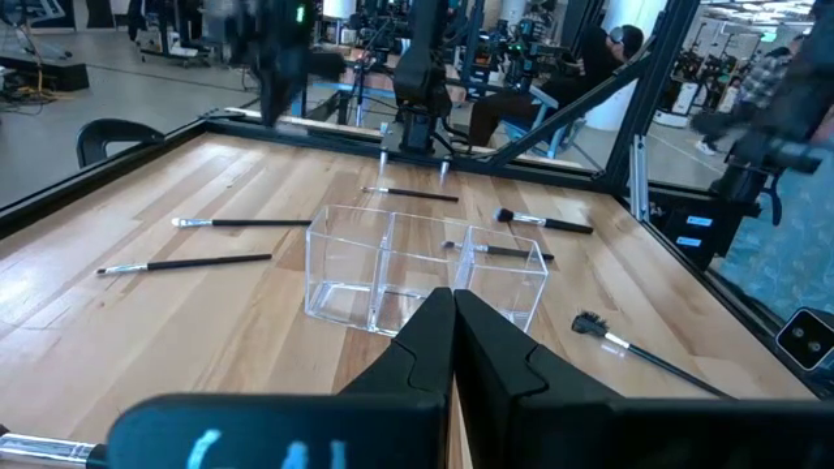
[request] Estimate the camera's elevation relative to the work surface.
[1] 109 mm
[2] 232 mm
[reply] 2
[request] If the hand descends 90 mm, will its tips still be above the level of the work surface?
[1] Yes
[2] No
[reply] 1
